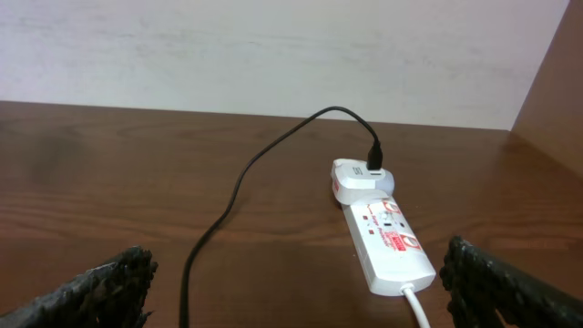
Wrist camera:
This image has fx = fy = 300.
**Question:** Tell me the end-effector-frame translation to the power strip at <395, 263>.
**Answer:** 3.9 inches to the right, 5.1 inches down and 5.5 inches forward

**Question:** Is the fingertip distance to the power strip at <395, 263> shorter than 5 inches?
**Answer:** Nope

